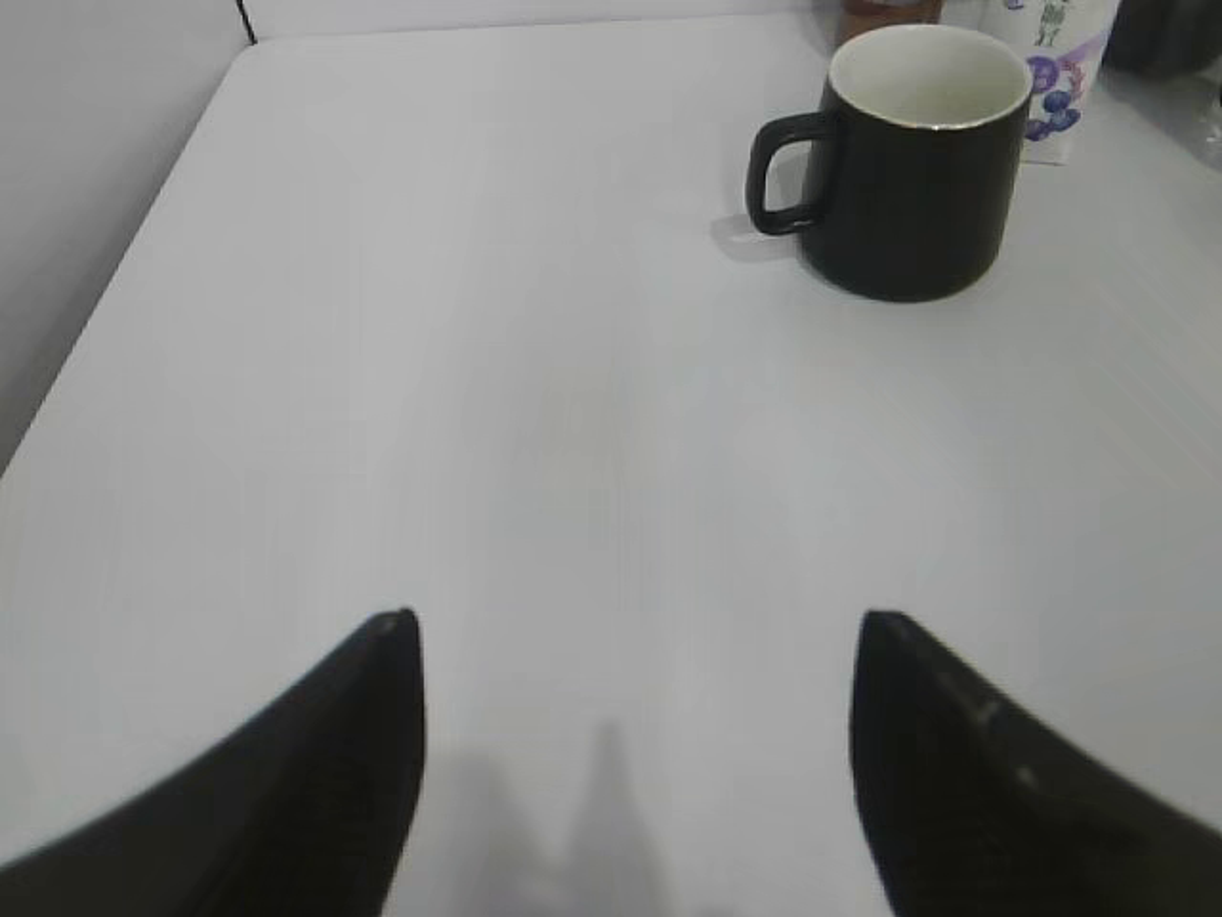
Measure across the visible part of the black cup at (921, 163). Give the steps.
Real size ≈ 10.4 cm
Endpoints: (762, 129), (1012, 183)
Size in the image = √((1012 − 762)² + (183 − 129)²) = 256 px
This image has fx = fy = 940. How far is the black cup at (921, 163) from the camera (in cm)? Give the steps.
Depth = focal length × real size / size in the image = 940 × 10.4 / 256 = 38.2 cm
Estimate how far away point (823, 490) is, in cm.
34.7
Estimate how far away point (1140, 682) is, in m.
0.290
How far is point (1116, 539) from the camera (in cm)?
32.6
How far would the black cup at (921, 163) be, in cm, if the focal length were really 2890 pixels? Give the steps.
Depth = focal length × real size / size in the image = 2890 × 10.4 / 256 = 117.4 cm
